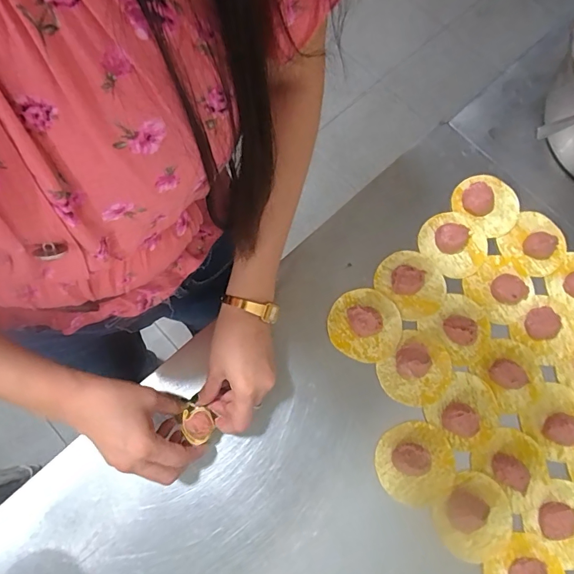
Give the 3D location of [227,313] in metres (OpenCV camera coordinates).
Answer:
(-0.057, 0.026, 0.400)

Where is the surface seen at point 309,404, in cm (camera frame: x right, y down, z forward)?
(2.5, 13.0, 45.6)

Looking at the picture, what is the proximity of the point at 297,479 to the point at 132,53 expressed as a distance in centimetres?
40.7

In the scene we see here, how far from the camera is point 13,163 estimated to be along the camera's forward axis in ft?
0.586

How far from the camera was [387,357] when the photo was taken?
0.470m

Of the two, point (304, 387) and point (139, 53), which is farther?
point (304, 387)

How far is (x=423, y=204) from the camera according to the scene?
527 mm

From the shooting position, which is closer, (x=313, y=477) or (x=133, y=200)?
(x=133, y=200)

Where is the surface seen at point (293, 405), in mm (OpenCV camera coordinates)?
(7, 130, 454)

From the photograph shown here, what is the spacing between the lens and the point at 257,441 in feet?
1.445

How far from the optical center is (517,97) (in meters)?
0.606

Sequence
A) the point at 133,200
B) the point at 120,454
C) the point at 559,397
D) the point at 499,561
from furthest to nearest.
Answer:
1. the point at 559,397
2. the point at 499,561
3. the point at 120,454
4. the point at 133,200

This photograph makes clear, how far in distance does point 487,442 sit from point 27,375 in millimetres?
454

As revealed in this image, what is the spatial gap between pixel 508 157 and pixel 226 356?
0.462 meters

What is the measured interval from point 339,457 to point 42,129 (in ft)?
1.314

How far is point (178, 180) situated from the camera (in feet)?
0.690

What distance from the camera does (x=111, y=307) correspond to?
380 mm

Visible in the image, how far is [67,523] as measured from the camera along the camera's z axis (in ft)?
1.348

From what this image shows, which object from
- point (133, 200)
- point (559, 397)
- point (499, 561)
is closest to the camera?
point (133, 200)

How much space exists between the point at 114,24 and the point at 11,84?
1.75 inches

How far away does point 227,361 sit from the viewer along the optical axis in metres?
0.397

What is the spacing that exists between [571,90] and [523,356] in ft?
1.023

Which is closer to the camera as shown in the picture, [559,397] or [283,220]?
[283,220]
